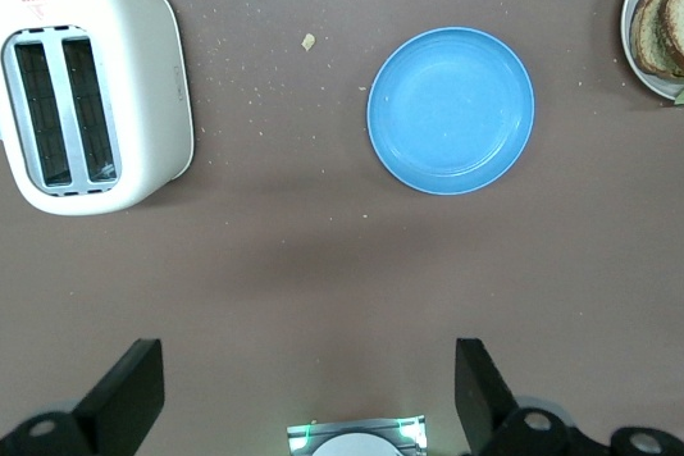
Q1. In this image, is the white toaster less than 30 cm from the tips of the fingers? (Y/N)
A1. N

